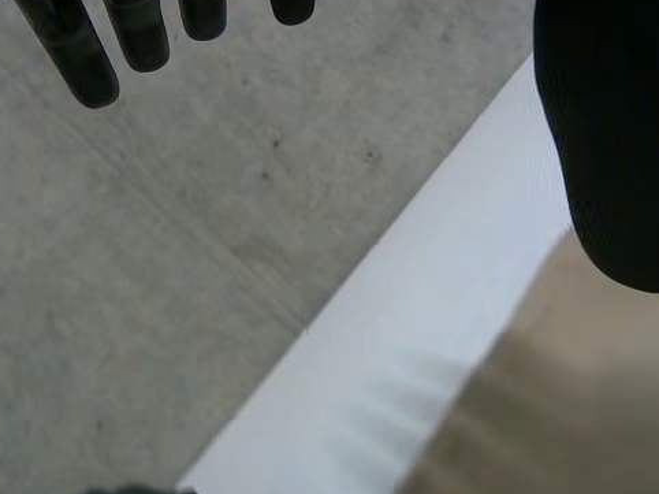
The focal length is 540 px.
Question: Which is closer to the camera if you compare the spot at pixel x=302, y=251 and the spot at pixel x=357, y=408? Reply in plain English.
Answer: Looks like the spot at pixel x=357, y=408.

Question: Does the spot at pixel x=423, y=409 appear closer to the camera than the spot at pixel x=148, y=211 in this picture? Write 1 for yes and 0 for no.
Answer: 1

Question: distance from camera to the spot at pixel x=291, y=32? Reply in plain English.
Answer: I'd estimate 626 mm.

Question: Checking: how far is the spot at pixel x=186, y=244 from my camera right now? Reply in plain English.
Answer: About 570 mm from the camera.

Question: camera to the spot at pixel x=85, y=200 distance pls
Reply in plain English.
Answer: Depth: 535 mm.

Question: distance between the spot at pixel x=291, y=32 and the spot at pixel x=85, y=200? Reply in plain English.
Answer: That's roughly 305 mm.

